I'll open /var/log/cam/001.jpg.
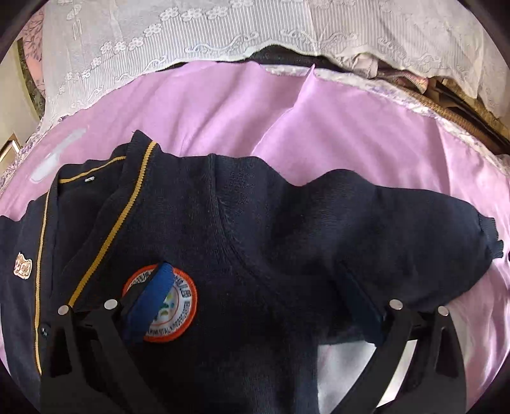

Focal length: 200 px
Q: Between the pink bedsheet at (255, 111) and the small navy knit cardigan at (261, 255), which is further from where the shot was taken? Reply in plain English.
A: The pink bedsheet is further away.
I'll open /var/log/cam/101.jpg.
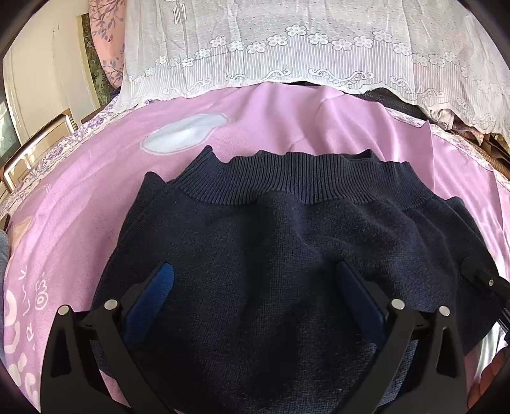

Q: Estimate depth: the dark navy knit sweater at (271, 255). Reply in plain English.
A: I'd estimate 11.5 cm.
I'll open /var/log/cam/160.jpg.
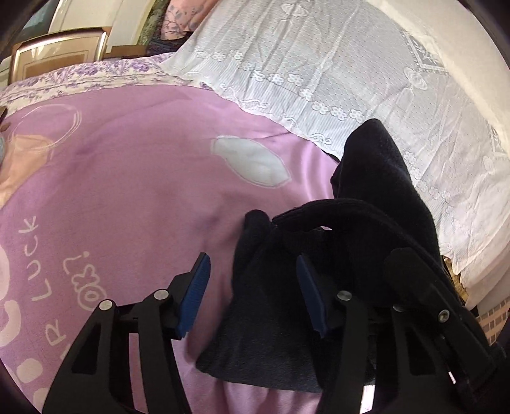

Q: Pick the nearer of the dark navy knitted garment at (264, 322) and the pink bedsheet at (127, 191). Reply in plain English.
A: It looks like the dark navy knitted garment is nearer.
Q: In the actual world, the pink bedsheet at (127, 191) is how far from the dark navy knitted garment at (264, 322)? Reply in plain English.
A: Close to 18.9 cm.
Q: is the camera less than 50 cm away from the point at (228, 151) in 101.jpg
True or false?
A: True
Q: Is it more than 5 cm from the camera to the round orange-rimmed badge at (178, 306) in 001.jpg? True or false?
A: True
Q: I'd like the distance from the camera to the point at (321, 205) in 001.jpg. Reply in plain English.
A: It's 11.5 cm away.
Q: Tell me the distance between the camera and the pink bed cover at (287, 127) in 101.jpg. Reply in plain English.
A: 26.8 cm.
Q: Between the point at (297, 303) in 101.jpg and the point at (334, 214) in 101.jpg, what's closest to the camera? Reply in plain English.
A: It's the point at (297, 303) in 101.jpg.
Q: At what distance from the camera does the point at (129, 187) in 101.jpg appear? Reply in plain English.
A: Looks like 19.5 cm.
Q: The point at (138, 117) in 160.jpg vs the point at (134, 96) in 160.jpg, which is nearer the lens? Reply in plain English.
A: Closer: the point at (138, 117) in 160.jpg
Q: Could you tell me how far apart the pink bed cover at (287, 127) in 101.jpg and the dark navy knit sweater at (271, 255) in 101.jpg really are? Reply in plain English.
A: Just about 21.5 cm.
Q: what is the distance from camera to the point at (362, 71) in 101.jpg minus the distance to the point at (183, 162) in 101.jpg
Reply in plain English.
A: The point at (362, 71) in 101.jpg sits 13.4 cm further back.
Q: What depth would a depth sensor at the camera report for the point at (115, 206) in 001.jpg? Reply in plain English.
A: Close to 11.6 cm.
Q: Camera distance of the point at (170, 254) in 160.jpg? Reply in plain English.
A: It's 16.3 cm away.
